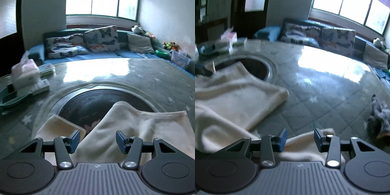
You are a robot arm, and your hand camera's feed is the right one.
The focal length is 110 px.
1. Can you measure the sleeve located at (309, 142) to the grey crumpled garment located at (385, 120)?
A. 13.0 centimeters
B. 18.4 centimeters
B
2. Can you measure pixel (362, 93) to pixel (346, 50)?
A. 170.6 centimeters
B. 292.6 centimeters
A
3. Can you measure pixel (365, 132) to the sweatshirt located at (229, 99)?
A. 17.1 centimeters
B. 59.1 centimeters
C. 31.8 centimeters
C
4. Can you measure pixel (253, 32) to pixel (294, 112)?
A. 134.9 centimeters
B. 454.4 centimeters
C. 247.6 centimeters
C
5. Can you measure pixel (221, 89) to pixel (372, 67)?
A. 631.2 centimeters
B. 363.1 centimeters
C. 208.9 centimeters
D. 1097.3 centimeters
C
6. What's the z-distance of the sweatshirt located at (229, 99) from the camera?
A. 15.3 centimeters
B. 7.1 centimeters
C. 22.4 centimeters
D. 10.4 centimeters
C
